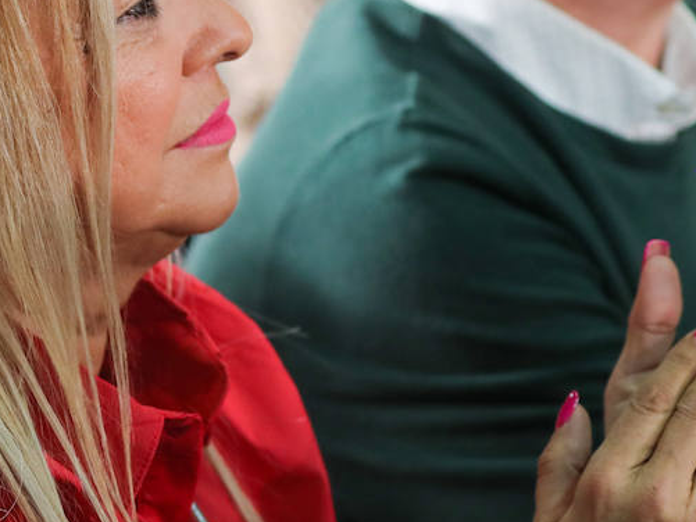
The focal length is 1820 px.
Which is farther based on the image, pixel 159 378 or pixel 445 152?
pixel 445 152

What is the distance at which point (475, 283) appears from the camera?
155 centimetres

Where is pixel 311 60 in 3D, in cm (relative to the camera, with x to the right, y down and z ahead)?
(-4, -19, 176)

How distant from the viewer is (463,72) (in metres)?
1.67

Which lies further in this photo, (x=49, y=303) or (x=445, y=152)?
(x=445, y=152)

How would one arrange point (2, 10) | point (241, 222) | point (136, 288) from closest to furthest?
point (2, 10) < point (136, 288) < point (241, 222)

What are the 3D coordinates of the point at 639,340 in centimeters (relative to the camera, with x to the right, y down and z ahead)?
(21, 6, 133)

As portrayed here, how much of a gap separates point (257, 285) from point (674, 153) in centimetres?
43

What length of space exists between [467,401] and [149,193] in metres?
0.44

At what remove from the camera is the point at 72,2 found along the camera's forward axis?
1.17 metres

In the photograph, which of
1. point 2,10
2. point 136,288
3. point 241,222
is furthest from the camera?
point 241,222

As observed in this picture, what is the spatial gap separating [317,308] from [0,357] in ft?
1.61

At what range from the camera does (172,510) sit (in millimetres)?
1226

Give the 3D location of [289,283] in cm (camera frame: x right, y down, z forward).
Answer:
(-5, 2, 161)

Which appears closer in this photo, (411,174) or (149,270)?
(149,270)

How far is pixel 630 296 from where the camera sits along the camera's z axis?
1.66 m

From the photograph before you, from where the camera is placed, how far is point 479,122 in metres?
1.63

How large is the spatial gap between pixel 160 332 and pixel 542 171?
0.46m

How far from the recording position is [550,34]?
1.72 meters

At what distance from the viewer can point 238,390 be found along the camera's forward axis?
1428mm

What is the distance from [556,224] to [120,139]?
530 mm

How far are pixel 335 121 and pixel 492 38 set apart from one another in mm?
180

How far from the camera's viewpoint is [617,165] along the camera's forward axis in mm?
1706
